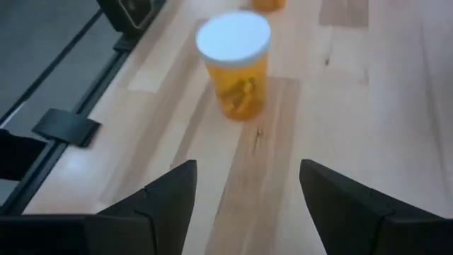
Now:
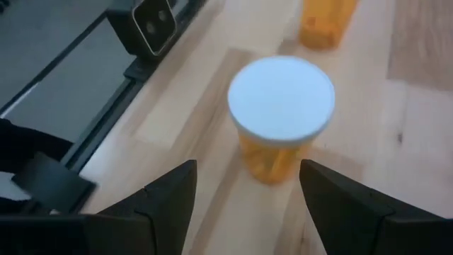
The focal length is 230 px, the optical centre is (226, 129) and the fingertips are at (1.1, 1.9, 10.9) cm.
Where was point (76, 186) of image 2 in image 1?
[84, 127]
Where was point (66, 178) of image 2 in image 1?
[76, 122]
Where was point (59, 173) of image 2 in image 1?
[70, 119]
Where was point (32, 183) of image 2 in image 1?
[49, 129]
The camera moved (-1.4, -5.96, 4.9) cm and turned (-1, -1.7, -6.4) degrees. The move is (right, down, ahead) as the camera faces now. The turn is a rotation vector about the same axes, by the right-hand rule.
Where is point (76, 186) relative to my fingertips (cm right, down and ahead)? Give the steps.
Same point in image 1: (84, 127)
Lens distortion: small
Without the rotation = (84, 127) rotated by (1, 1.7, 6.4) degrees = (94, 108)
Parallax in y = 108 - 186 = -78 px
Pixels from centre = 108 - 129 = -21 px
Depth = (focal length * move down - pixels from centre * move ahead) / parallax = (230 * (-5.96) - (-21) * 4.9) / (-78) = (-1370.8 - (-102.9)) / (-78) = -1267.9 / (-78) = 16.3 cm
Right of the camera ≈ -10.8 cm
Down from the camera ≈ 4.1 cm
From the fingertips = (right, down, depth) - fingertips = (-10.8, 4.1, 16.3) - (1.1, 1.9, 10.9) = (-11.9, 2.2, 5.4) cm
Would the fingertips close on that exact spot? no
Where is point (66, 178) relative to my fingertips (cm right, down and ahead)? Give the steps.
Same point in image 1: (76, 122)
Lens distortion: small
Without the rotation = (76, 122) rotated by (1, 1.7, 6.4) degrees = (87, 102)
Parallax in y = 102 - 178 = -76 px
Pixels from centre = 102 - 129 = -27 px
Depth = (focal length * move down - pixels from centre * move ahead) / parallax = (230 * (-5.96) - (-27) * 4.9) / (-76) = (-1370.8 - (-132.3)) / (-76) = -1238.5 / (-76) = 16.3 cm
Right of the camera ≈ -11.5 cm
Down from the camera ≈ 3.5 cm
From the fingertips = (right, down, depth) - fingertips = (-11.5, 3.5, 16.3) - (1.1, 1.9, 10.9) = (-12.6, 1.6, 5.4) cm
Would the fingertips close on that exact spot? no
